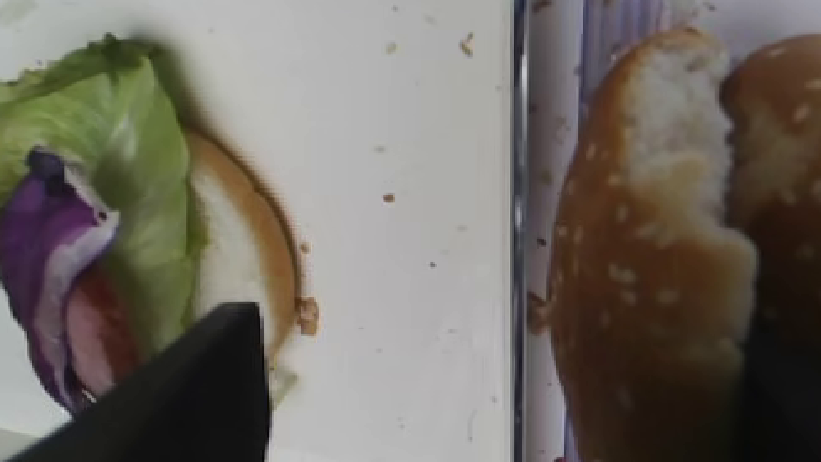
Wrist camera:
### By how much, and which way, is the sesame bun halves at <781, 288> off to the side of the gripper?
It comes to 3.8 centimetres to the right.

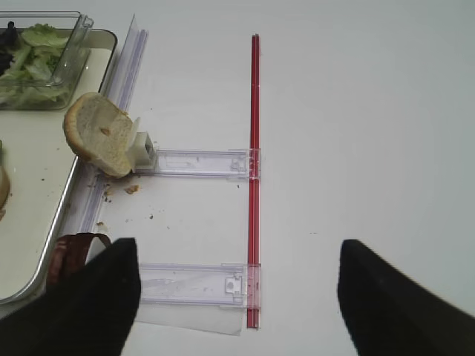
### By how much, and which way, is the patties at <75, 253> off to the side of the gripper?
It comes to 12.8 centimetres to the left.

